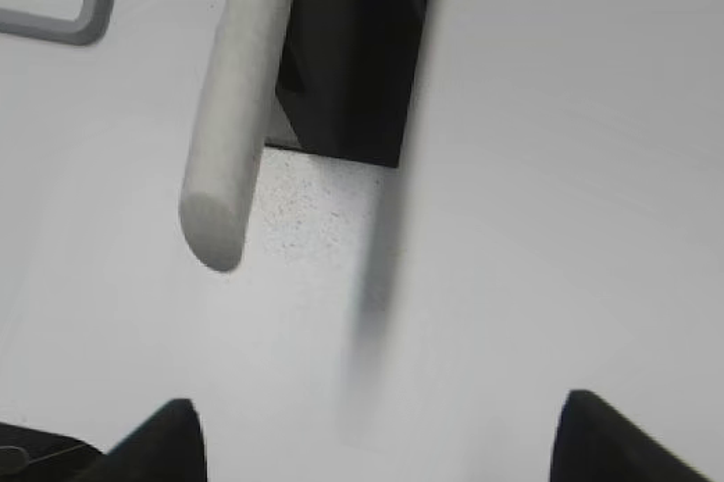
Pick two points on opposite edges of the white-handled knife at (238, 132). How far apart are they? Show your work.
Physical size ~ 2.1 cm
Edges: (195, 123), (266, 138)
Size in pixels = sqrt((266 - 195)**2 + (138 - 123)**2) = 73 px
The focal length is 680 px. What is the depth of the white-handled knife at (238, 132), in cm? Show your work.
Distance from the camera = focal length * physical size / size in pixels = 680 * 2.1 / 73 = 19.6 cm
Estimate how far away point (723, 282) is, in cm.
32.9
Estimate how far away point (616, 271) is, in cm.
33.2
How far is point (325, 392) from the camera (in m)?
0.333
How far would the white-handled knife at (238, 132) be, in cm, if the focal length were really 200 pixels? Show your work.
Distance from the camera = focal length * physical size / size in pixels = 200 * 2.1 / 73 = 5.8 cm
